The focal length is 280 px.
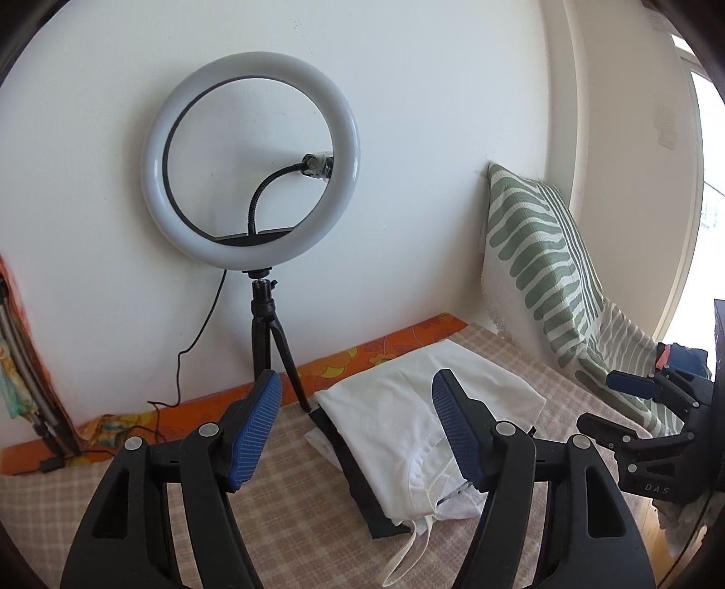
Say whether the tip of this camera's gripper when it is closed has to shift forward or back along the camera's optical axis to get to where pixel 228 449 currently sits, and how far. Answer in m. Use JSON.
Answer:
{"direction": "back", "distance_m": 0.065}

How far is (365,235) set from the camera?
47.4 cm

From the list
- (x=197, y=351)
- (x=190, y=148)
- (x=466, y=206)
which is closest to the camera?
(x=190, y=148)

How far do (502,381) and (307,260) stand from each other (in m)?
0.338

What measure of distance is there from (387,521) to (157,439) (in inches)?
13.62

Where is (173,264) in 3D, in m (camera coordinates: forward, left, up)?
(0.304, 0.240, 0.046)

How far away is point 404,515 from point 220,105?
48.6cm

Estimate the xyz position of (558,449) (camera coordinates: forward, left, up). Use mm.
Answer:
(62, -64, -48)

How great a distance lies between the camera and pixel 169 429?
0.324 m

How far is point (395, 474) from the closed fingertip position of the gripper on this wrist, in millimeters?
166

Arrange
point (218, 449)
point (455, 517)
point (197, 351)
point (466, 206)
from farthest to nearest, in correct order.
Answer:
point (466, 206) → point (197, 351) → point (455, 517) → point (218, 449)

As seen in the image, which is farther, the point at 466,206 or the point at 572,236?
the point at 572,236

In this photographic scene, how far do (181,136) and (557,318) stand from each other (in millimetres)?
779

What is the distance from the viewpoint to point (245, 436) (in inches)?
2.87

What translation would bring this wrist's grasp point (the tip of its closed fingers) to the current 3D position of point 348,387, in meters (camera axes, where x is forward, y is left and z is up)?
(0.204, 0.011, -0.074)

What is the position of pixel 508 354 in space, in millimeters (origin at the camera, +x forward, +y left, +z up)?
(554, -341, -122)

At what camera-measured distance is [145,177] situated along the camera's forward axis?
220 mm

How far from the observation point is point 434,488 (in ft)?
0.713

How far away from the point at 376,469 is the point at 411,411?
0.085 meters

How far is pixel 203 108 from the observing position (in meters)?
0.239

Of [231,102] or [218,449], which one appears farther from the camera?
[231,102]

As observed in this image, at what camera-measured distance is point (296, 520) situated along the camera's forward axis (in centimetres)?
24.0

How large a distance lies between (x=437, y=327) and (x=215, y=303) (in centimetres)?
51.0

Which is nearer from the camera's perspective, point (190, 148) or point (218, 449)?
point (218, 449)

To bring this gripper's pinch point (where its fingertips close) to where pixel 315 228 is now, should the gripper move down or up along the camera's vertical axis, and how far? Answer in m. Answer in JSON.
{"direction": "up", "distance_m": 0.113}

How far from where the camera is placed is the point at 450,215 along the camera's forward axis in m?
0.585

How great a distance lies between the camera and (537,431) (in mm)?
353
